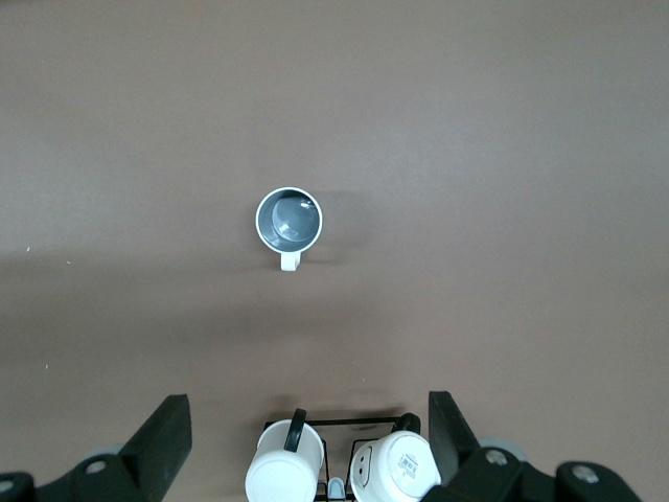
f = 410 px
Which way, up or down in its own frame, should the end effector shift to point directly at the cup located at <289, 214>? In the tool frame, pointing straight at the cup located at <289, 214> requires the gripper to move up.
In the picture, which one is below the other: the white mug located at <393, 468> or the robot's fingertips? In the picture, the white mug located at <393, 468> is below the robot's fingertips.
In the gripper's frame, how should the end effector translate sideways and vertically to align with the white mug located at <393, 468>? Go 79 millimetres to the right and 226 millimetres down.
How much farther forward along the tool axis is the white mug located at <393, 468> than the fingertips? 281 millimetres.
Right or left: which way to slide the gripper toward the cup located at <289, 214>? Left, judging by the image.
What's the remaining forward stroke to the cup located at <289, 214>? Around 435 millimetres to go.
